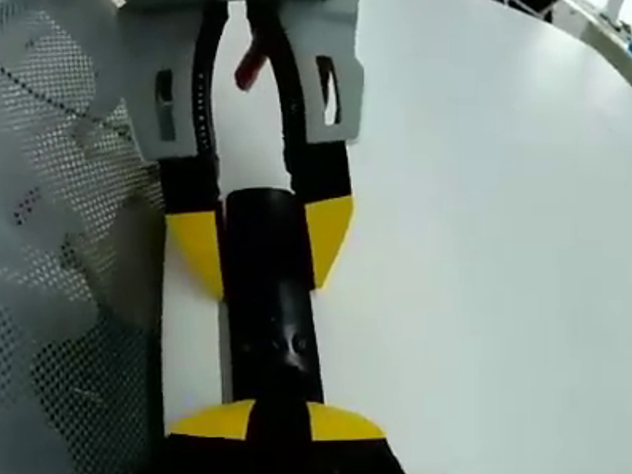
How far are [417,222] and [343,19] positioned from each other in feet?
0.405

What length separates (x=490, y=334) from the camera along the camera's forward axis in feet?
0.537

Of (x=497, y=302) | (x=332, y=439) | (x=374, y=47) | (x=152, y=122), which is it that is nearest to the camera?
(x=332, y=439)

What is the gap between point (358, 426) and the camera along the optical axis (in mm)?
83

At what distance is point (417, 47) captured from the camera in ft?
1.091

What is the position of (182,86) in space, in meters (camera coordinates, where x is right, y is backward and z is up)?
(-0.048, -0.108, 0.056)

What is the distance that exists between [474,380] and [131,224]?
8.88 inches

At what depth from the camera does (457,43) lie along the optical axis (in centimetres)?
36.4

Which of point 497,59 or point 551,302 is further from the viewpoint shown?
point 497,59

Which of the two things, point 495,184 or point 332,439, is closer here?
point 332,439

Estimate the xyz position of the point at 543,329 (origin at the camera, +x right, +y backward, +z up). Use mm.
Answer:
(142, -168, -55)

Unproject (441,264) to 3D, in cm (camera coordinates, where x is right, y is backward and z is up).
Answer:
(7.2, -18.3, -1.5)

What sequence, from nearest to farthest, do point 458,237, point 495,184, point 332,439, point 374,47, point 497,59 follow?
point 332,439 < point 458,237 < point 495,184 < point 374,47 < point 497,59

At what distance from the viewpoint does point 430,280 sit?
0.177m

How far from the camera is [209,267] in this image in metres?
0.142

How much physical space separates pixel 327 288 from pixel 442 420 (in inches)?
3.53

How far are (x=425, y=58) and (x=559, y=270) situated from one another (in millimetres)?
255

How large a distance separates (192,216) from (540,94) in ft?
1.409

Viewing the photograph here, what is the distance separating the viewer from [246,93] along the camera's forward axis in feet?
0.800

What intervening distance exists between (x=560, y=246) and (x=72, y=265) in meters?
0.330

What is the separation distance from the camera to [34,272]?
13.9 centimetres

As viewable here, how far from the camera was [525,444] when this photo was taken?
0.431 feet

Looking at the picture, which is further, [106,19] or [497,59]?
[497,59]
